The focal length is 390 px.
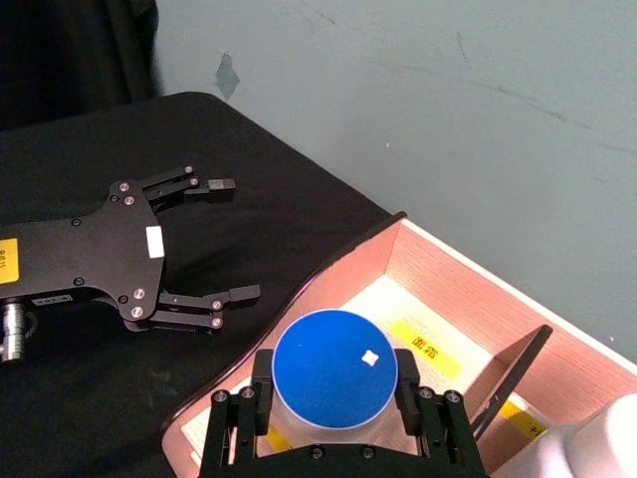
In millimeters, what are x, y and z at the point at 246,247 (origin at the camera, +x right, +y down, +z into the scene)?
(-76, 9, 428)

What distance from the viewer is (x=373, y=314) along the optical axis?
0.887 ft

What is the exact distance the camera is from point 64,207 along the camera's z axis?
1.462 ft

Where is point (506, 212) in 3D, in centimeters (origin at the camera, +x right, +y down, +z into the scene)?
(18.7, -2.7, 38.5)

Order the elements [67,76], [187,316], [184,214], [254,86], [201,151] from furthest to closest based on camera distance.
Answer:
[67,76] → [254,86] → [201,151] → [184,214] → [187,316]

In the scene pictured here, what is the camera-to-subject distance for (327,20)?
1.457ft

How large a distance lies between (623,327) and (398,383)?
0.318m

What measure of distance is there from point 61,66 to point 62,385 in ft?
2.207

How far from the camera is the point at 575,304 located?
0.373 m

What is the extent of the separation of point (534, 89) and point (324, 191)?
10.46 inches

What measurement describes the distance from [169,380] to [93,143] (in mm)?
395

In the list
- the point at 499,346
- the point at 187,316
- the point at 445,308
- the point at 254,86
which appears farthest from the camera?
the point at 254,86

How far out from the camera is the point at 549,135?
1.068 ft

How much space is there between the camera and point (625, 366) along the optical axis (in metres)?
0.195

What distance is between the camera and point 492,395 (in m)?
0.184

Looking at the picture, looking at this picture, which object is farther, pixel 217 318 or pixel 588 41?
pixel 588 41

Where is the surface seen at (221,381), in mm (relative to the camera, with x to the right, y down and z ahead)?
(-51, 77, 211)

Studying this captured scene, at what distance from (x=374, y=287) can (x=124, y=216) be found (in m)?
0.173

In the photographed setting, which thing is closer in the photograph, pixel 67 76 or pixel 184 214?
pixel 184 214

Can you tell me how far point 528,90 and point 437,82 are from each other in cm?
8.6

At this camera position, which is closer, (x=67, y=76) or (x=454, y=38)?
(x=454, y=38)

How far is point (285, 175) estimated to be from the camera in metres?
0.534

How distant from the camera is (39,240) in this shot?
20.9 cm
